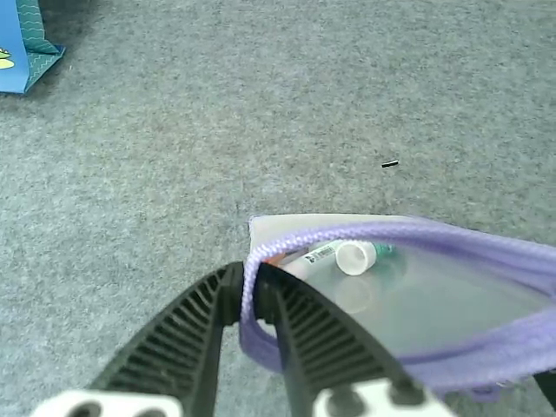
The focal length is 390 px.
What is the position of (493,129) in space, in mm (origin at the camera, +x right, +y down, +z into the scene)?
(168, -56, 297)

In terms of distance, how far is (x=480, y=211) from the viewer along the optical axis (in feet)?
0.93

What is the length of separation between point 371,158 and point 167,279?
0.17 metres

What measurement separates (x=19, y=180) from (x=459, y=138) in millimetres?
314

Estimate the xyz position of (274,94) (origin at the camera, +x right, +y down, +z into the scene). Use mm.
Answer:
(3, -82, 294)

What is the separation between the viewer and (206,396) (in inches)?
3.51

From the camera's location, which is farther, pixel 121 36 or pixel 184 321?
pixel 121 36

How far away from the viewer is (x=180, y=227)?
0.27m

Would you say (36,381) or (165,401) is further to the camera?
(36,381)

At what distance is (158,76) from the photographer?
292mm

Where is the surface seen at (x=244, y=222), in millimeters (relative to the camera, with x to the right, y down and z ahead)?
(-17, 13, 274)

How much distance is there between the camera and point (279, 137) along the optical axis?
0.29m

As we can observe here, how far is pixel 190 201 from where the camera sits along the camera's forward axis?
27.5 cm

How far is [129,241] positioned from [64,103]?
0.11 meters

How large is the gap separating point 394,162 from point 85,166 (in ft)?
0.72

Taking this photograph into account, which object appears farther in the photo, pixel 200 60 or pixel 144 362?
pixel 200 60

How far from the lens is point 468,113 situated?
0.30 m

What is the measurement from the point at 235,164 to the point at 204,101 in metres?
0.05

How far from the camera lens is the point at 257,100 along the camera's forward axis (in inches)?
11.50

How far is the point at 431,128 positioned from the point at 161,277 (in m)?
0.22

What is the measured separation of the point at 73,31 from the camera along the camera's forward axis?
29.6 cm
